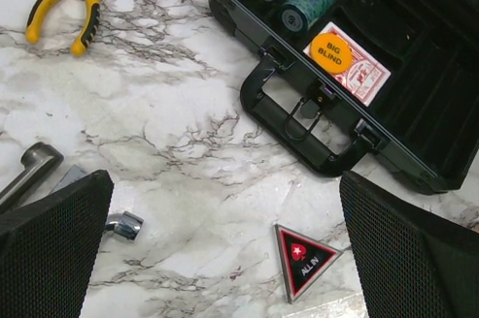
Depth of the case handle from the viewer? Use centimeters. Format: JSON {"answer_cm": 37.6}
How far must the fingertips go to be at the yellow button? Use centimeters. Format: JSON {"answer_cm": 29.8}
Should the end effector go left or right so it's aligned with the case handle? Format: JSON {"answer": "right"}
